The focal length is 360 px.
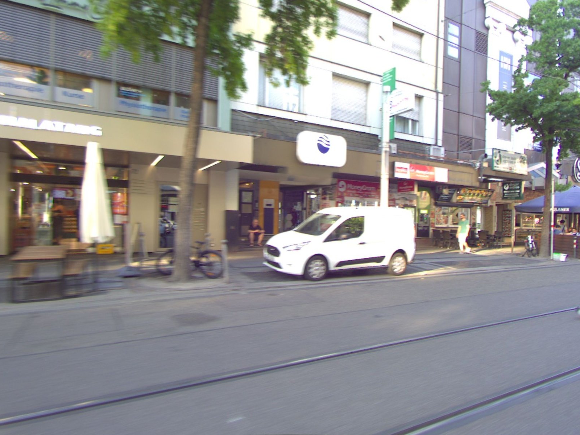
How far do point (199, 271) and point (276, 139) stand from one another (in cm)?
471

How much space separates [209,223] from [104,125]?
4840 mm

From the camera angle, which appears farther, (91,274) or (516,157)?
(516,157)

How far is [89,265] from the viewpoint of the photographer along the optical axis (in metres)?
9.12

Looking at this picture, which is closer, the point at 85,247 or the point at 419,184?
the point at 85,247

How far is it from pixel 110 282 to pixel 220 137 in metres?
4.94

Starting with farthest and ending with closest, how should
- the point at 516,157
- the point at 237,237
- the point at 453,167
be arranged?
the point at 516,157 → the point at 453,167 → the point at 237,237

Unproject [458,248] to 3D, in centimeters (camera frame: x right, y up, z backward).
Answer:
(753, -133, -1592)

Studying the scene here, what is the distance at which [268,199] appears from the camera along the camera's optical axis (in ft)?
55.2

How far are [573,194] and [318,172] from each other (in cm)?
1421

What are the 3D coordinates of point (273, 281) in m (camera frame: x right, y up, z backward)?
(-0.38, -1.43, -8.22)

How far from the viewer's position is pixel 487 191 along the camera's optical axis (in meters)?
19.9

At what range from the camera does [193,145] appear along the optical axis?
319 inches

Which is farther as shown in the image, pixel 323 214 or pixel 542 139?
pixel 542 139

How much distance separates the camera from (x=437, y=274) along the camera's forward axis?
9.76 metres

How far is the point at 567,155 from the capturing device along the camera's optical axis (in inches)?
808

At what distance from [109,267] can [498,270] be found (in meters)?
11.2

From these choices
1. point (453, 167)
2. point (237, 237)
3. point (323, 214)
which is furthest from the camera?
point (453, 167)

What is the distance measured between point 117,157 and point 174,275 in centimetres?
548

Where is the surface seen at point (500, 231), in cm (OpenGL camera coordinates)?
(1298, -85, -2192)

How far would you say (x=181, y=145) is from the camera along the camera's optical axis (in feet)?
32.1

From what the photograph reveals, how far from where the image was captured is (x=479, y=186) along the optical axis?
19311mm

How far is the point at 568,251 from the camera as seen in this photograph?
15.9 m
